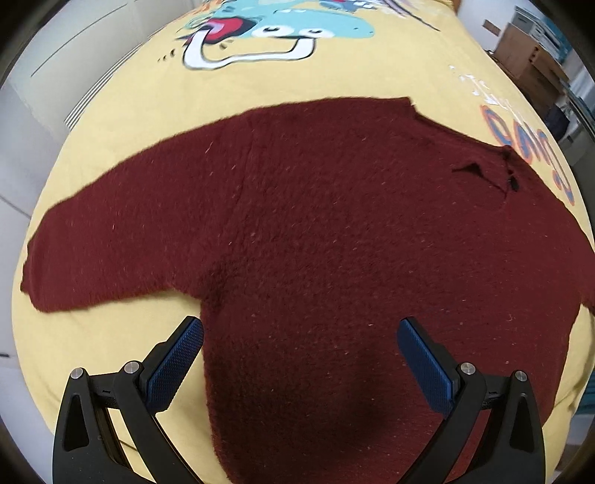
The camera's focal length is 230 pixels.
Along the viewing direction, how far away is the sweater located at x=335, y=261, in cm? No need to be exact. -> 16 centimeters
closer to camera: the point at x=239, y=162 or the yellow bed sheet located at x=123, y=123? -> the point at x=239, y=162
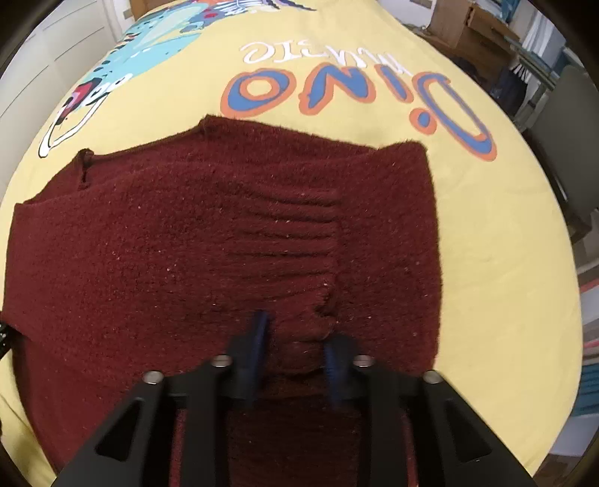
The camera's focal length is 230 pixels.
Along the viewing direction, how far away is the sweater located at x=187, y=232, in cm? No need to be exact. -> 13 centimeters
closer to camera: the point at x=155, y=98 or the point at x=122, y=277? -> the point at x=122, y=277
